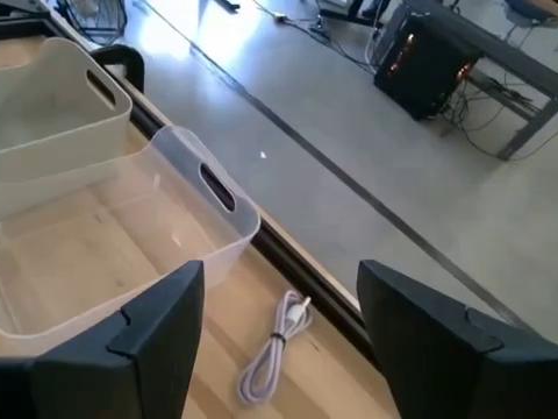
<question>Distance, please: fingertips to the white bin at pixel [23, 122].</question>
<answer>16.0 inches.</answer>
